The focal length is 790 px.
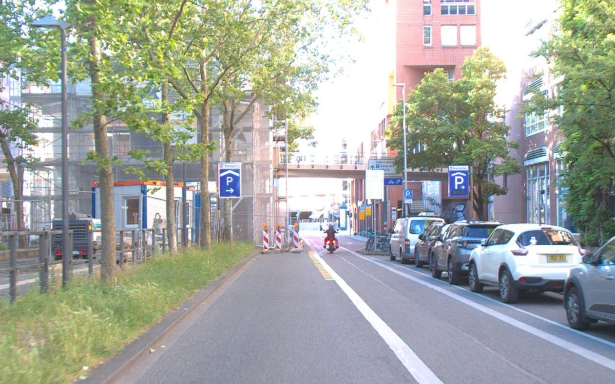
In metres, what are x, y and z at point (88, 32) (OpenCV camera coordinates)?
(-4.28, -2.98, 15.50)

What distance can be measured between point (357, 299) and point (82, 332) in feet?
29.3

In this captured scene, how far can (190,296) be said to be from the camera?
15187 mm

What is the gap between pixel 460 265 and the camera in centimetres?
2068

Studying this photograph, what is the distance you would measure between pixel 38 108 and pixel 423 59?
3302 centimetres

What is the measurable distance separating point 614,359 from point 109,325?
5.95 meters

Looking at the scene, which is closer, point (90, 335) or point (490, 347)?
point (90, 335)

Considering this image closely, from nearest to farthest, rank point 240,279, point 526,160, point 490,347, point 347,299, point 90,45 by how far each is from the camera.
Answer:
point 490,347 → point 90,45 → point 347,299 → point 240,279 → point 526,160

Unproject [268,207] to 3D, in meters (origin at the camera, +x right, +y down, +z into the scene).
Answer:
(-2.45, 0.93, 49.52)

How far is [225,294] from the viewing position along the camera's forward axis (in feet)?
57.0

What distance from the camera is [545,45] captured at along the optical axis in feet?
86.4

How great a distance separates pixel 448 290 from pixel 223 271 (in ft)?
23.3

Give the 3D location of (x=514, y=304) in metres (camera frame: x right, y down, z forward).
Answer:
(4.19, 2.17, 15.90)

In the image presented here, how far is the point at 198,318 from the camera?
42.6 ft

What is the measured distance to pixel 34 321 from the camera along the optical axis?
9421mm

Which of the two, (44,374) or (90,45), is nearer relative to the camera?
(44,374)

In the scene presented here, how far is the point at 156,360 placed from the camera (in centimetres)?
893

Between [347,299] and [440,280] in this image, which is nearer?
[347,299]

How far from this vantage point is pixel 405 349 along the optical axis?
9.93m

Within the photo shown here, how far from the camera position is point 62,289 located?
40.8 feet

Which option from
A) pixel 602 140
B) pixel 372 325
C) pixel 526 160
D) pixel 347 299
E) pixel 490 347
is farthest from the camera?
pixel 526 160

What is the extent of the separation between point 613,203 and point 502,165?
1237 cm

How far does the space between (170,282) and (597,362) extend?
8.45m
